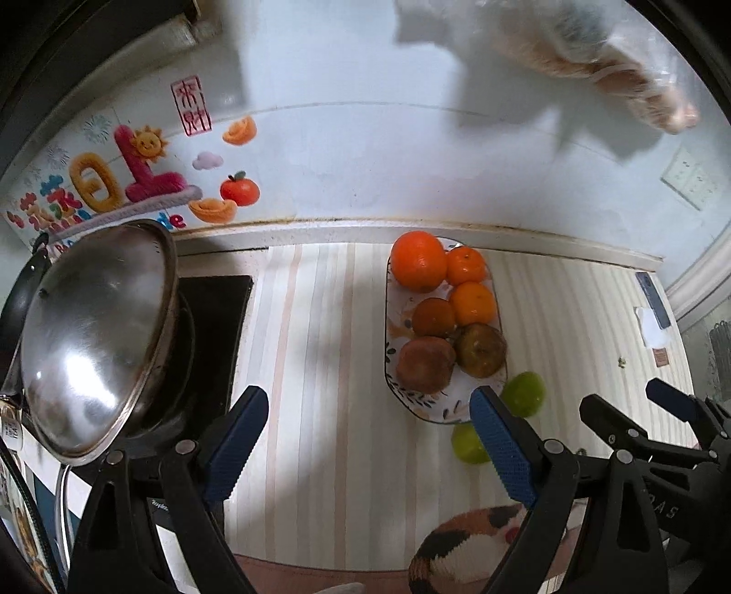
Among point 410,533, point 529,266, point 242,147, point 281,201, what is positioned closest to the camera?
point 410,533

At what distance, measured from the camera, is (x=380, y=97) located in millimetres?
238

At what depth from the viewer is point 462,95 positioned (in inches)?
8.98

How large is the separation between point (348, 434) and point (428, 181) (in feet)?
1.114

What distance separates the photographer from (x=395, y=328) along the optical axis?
353 mm

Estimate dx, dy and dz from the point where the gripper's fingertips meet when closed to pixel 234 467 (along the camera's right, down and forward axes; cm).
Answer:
(-4.5, 1.9, -5.4)

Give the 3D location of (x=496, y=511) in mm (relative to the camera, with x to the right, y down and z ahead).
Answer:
(159, 250, 253)

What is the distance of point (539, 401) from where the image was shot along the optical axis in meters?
0.285

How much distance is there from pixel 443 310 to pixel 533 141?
25.7 centimetres

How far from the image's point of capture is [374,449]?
29.8cm

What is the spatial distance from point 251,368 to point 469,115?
0.415 m

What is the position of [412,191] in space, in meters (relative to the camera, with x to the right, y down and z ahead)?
(0.062, -0.165, 0.364)

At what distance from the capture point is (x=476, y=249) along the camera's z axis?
17.42 inches

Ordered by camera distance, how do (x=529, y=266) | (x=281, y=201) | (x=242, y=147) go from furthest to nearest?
(x=529, y=266) > (x=281, y=201) > (x=242, y=147)

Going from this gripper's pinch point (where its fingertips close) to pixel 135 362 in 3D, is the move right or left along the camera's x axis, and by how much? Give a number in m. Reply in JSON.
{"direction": "left", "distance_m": 0.208}

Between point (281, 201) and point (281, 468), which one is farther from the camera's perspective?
point (281, 201)

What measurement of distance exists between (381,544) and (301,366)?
0.247 m

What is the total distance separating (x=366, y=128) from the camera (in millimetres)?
275

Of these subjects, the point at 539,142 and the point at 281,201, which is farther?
the point at 281,201

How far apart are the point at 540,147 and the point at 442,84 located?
15.9 centimetres

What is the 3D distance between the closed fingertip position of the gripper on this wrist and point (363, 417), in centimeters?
20.8

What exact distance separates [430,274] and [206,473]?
0.321m

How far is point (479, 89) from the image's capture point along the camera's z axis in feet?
0.714

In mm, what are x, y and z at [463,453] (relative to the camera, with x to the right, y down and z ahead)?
(104, 156, 264)

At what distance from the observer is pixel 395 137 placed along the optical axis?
11.29 inches

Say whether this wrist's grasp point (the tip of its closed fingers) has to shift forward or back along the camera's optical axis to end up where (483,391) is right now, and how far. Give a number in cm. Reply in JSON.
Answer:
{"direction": "back", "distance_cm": 2.7}

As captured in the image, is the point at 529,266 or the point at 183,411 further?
the point at 529,266
